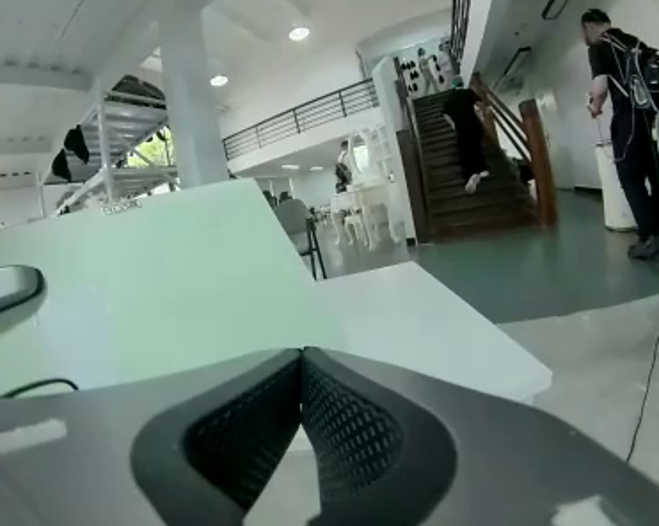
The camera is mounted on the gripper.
From the lens, the panel near (128, 292) is about 0.20 meters away.
The surface at (476, 57) appears at a camera distance of 3.01 meters.
The surface at (498, 192) is at a depth of 2.94 meters.
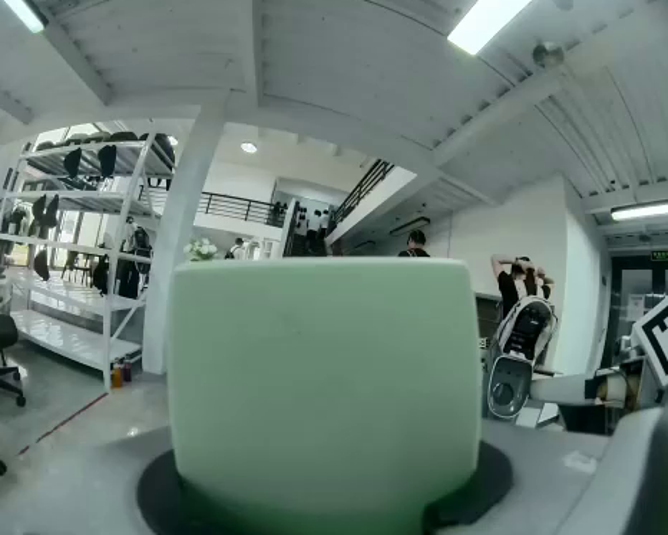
From the lens, the pale green flat board near (324, 369) is about 0.06 meters away.
The surface at (300, 151) appears at a camera distance of 8.14 meters.
The surface at (423, 431) is at a depth of 0.06 meters.
